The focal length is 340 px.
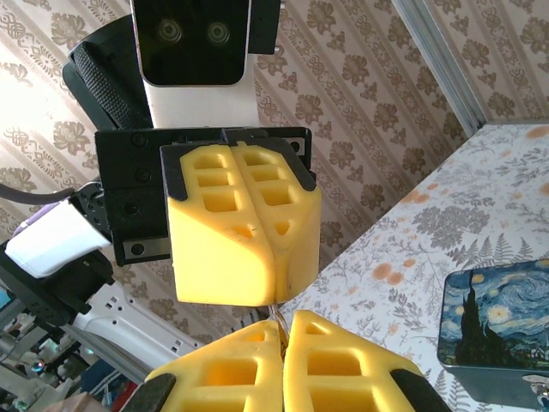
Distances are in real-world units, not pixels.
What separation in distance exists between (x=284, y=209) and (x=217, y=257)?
2.6cm

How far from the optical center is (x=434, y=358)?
438 millimetres

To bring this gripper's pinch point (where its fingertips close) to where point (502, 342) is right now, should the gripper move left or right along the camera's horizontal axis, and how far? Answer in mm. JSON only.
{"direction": "right", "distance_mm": 221}

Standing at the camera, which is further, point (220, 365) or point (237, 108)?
point (237, 108)

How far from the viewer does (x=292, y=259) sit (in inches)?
3.72

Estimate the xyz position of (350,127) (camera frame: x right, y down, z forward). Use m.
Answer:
(0.175, -0.184, 0.791)

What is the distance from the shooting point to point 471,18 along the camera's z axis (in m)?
0.67

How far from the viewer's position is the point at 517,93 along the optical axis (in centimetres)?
69.8

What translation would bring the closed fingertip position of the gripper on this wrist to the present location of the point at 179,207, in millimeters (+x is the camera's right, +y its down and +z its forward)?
(-29, -35, 3)

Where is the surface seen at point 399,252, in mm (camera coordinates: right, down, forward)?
(235, 91, 641)

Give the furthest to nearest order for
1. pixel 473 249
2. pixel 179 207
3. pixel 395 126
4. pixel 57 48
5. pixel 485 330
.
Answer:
pixel 395 126, pixel 57 48, pixel 473 249, pixel 485 330, pixel 179 207

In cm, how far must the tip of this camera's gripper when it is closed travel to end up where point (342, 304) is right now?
57.6

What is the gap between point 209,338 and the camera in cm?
83.2

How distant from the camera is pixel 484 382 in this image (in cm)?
33.6

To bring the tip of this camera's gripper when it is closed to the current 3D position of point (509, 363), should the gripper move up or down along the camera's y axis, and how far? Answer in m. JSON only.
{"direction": "down", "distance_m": 0.111}

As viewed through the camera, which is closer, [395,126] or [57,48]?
[57,48]

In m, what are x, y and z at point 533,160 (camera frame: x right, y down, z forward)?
(0.459, -0.079, 0.590)

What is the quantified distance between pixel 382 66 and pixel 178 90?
2.442ft

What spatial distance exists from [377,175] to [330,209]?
0.480 feet

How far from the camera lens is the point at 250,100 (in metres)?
0.16

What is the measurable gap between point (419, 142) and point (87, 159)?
2.502 ft

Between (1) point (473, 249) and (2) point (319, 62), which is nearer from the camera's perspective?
(1) point (473, 249)

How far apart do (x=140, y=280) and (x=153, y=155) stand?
0.70 meters

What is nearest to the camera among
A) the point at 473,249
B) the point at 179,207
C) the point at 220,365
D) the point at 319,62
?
the point at 220,365

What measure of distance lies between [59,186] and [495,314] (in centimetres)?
76.7

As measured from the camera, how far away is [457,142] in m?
0.86

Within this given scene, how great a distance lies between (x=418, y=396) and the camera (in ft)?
0.18
